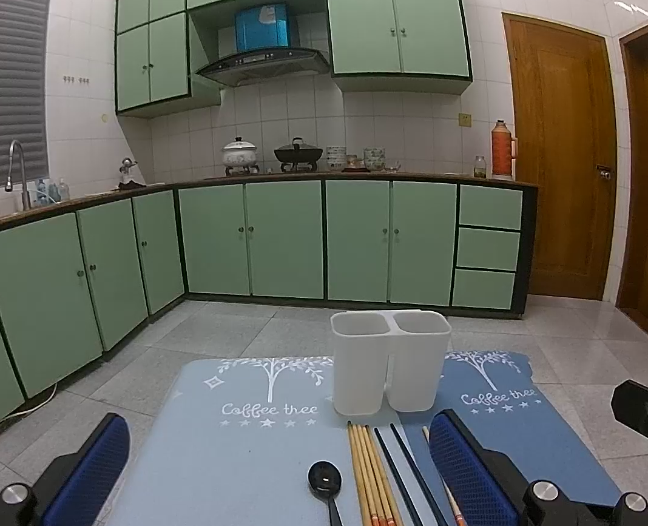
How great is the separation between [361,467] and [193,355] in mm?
1455

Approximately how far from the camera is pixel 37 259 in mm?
1157

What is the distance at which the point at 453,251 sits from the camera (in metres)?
1.972

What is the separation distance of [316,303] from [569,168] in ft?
6.699

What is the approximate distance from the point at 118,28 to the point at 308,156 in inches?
69.90

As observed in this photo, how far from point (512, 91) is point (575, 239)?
3.697 ft

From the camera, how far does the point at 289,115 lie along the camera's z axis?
8.119ft

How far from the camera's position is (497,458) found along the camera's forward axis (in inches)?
3.16

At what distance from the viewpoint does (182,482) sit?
33.3 centimetres

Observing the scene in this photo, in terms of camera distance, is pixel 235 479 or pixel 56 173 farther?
pixel 56 173

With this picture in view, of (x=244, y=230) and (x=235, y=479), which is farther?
(x=244, y=230)

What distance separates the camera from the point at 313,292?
219.9 cm

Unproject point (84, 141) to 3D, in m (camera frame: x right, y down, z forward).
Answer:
(-1.520, -0.849, 1.978)

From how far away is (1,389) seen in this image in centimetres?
94.9

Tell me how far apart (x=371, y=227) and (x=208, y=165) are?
1404mm

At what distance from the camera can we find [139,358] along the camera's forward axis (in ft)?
5.225

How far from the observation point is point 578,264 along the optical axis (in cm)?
232.7

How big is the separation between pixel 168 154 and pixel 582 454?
3039mm

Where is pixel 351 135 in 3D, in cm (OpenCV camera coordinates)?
(20.1, -86.8, 243.4)

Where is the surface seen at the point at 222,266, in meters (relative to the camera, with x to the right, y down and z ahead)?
(-0.629, 0.018, 2.271)

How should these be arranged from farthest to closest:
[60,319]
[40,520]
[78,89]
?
[78,89]
[60,319]
[40,520]

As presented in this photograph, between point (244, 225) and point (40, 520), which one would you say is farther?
point (244, 225)

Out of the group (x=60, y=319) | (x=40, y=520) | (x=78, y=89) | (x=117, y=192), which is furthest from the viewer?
(x=78, y=89)
